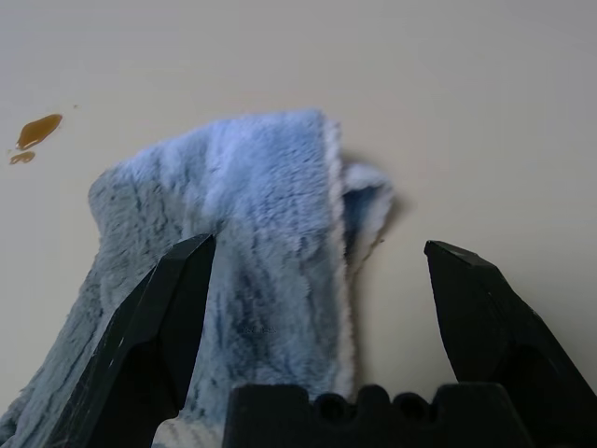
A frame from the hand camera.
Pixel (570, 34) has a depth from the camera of 198 mm.
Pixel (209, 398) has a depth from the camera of 131 mm.
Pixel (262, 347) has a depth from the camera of 130 mm.
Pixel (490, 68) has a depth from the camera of 201 mm.
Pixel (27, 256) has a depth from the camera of 216 mm.
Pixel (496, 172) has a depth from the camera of 168 mm.
